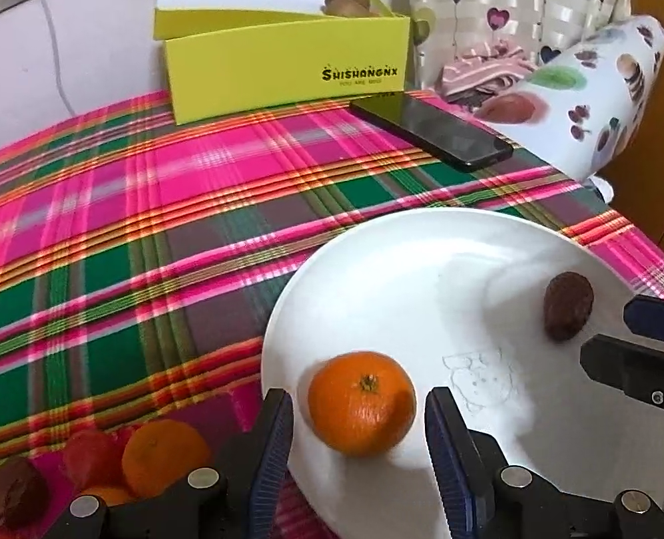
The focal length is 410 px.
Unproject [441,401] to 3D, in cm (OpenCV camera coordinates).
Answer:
(3.0, 3.6, 10.6)

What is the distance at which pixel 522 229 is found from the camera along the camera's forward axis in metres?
0.215

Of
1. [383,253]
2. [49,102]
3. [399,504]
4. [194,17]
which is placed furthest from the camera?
[49,102]

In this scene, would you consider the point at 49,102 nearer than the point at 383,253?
No

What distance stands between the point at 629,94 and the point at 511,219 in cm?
53.2

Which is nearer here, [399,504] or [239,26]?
[399,504]

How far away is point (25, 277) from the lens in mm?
229

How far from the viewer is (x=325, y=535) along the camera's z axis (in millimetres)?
128

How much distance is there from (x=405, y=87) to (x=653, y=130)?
670mm

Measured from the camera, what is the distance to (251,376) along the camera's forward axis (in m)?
0.179

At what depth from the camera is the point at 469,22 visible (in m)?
0.621

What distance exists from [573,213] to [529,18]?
599 millimetres

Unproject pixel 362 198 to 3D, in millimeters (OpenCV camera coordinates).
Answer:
(21, -49, 281)

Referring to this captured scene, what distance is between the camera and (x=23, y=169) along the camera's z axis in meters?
0.358

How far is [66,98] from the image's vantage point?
1.683ft

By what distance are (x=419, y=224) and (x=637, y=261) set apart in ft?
0.568

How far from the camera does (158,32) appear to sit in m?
0.323

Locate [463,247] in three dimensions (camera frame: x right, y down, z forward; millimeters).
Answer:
(73, -13, 221)

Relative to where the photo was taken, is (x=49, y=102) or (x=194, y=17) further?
(x=49, y=102)

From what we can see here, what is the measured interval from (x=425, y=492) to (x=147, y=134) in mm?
407

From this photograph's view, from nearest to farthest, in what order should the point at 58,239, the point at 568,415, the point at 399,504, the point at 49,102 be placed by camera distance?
the point at 399,504 < the point at 568,415 < the point at 58,239 < the point at 49,102

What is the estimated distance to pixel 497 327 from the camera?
0.191 m

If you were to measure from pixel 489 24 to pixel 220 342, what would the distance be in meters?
0.752
